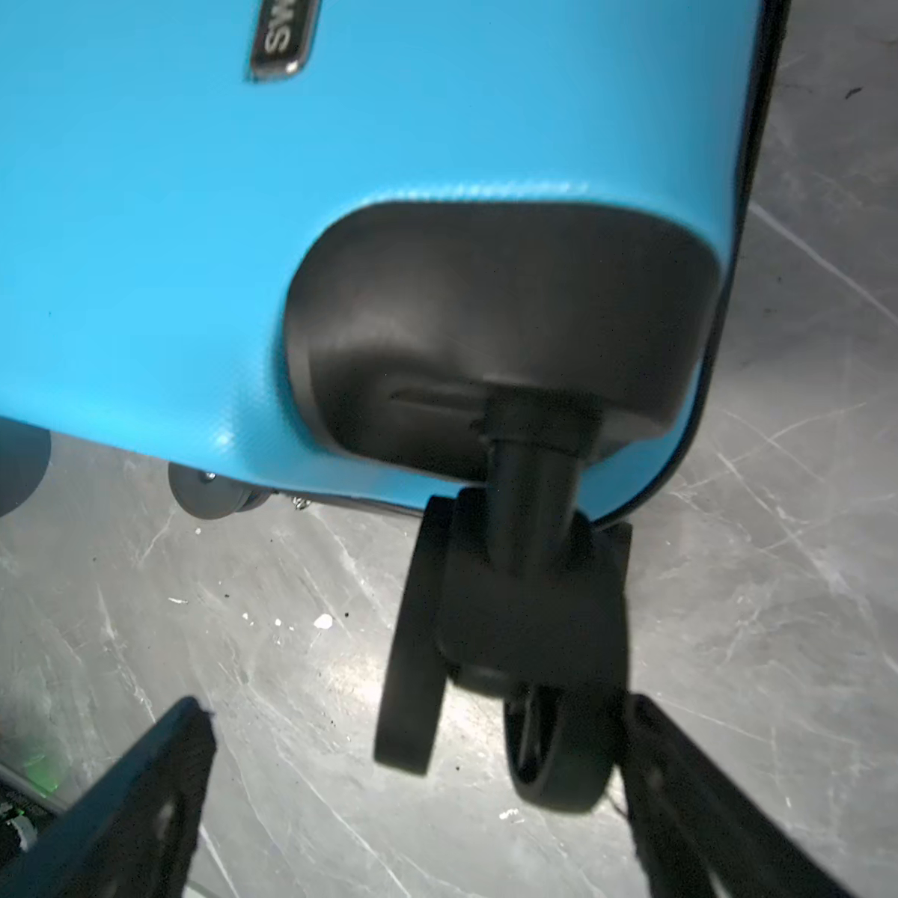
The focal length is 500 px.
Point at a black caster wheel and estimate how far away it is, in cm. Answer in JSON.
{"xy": [562, 731], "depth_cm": 8.3}
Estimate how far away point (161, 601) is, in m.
0.387
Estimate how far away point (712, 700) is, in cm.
25.1
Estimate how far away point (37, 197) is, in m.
0.135
